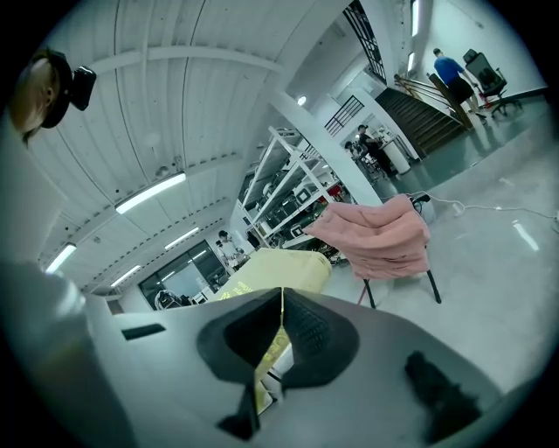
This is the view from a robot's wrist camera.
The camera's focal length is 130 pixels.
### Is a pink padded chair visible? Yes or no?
yes

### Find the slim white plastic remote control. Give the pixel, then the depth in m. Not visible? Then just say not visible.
not visible

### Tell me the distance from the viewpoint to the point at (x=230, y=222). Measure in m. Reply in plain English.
The camera is 5.90 metres from the point at (x=230, y=222).

